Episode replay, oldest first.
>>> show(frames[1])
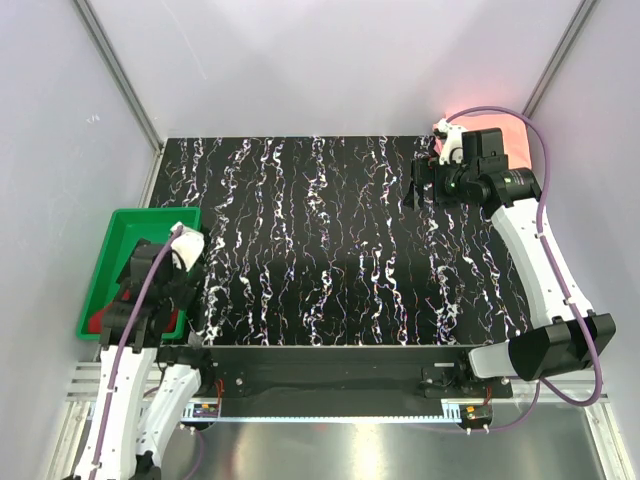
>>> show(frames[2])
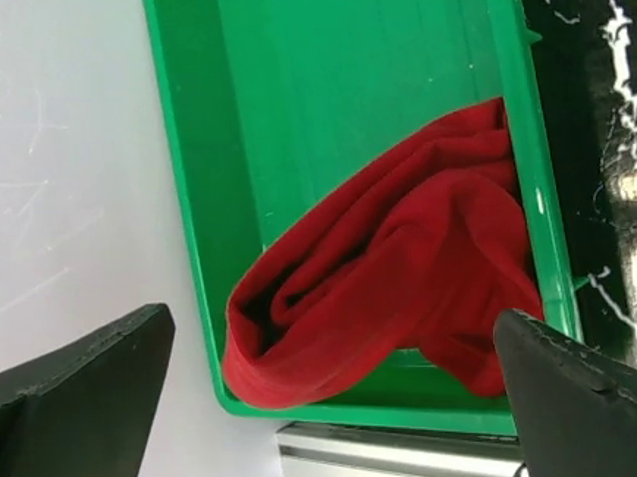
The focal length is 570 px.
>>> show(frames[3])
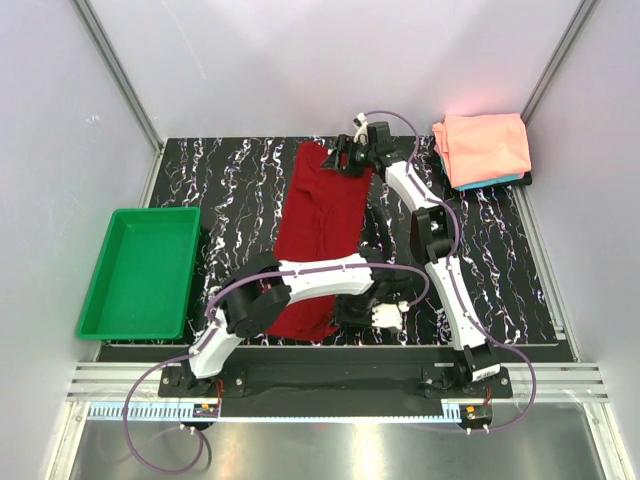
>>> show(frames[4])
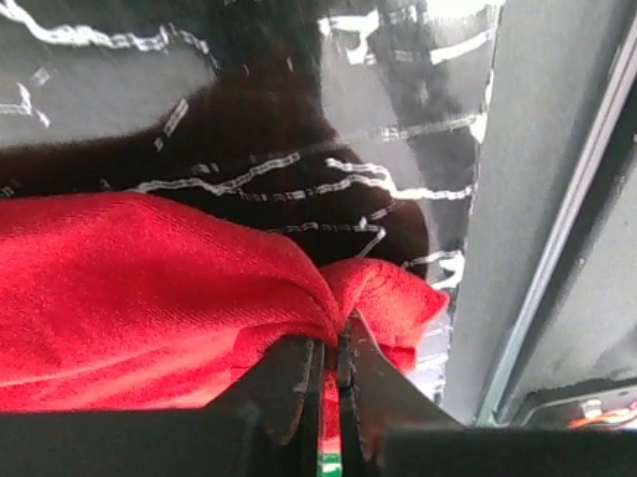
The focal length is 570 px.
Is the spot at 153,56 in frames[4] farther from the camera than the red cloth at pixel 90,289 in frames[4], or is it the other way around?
red cloth at pixel 90,289 in frames[4]

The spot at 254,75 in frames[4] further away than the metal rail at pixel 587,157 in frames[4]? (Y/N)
N

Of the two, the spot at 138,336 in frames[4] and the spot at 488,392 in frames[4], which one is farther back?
spot at 488,392 in frames[4]

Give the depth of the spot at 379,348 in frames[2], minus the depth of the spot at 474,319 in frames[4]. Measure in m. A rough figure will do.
0.04

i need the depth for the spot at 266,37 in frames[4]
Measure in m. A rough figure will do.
0.10

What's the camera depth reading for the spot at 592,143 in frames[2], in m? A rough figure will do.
0.28

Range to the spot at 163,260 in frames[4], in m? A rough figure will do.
0.14

